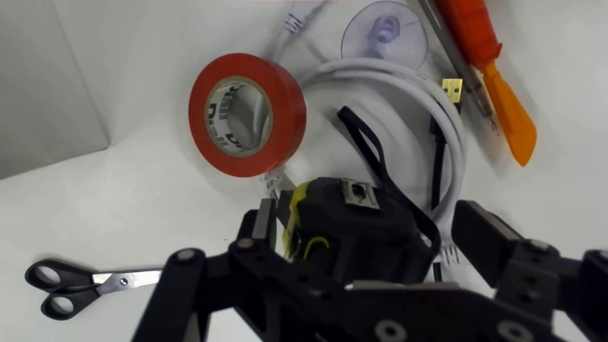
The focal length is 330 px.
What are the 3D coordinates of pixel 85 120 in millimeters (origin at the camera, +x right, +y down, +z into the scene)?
(-133, -31, 203)

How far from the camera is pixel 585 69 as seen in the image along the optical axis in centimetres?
17.5

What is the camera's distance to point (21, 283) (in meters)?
0.259

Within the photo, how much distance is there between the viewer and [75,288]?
24.9 cm

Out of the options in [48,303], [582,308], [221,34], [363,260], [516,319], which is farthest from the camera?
[48,303]

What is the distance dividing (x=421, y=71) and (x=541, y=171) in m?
0.094

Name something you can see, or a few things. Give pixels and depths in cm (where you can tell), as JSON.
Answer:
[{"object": "suction cup", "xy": [384, 33], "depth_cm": 17.9}, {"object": "gold USB plug", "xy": [451, 89], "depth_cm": 18.1}, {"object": "black tape measure", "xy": [365, 223], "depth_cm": 14.4}, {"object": "coiled white cable", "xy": [455, 156]}]

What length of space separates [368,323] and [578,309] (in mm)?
81

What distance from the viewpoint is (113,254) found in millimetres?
242

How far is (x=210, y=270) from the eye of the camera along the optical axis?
10.9 cm

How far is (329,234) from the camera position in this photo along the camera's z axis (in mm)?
141

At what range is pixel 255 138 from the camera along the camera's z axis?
197 mm

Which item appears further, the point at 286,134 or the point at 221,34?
the point at 221,34

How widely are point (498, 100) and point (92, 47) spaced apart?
9.40 inches

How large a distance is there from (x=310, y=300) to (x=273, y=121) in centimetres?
10.6

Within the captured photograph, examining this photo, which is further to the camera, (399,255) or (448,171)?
(448,171)

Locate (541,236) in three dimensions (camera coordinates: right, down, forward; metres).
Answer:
(0.152, 0.042, 0.204)

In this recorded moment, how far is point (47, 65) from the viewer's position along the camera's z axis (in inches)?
7.20
